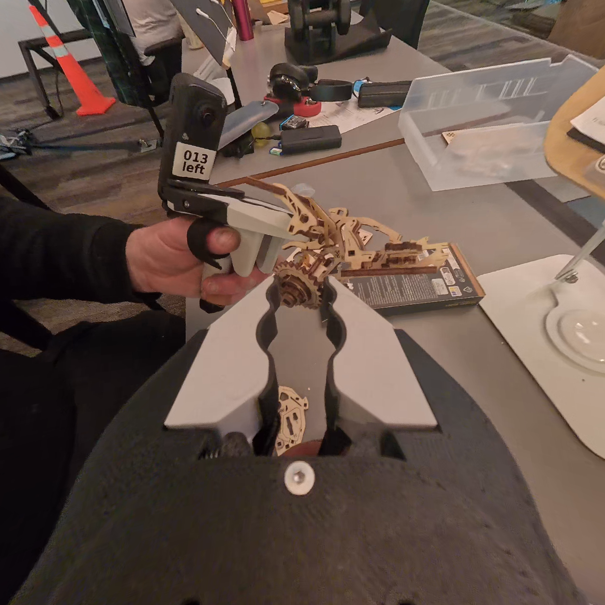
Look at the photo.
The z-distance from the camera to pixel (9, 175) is 456 millimeters.
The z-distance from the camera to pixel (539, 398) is 269 millimeters.
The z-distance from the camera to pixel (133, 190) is 1778 millimeters.
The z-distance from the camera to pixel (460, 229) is 403 millimeters.
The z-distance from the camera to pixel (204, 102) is 214 millimeters.
